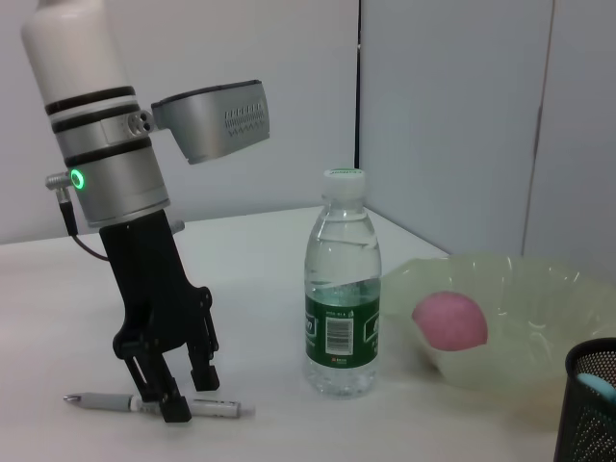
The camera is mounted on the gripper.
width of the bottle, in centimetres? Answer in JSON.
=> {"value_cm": 6}
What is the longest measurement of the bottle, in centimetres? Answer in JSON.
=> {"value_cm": 18}
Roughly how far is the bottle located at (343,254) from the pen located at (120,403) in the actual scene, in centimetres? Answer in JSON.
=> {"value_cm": 21}
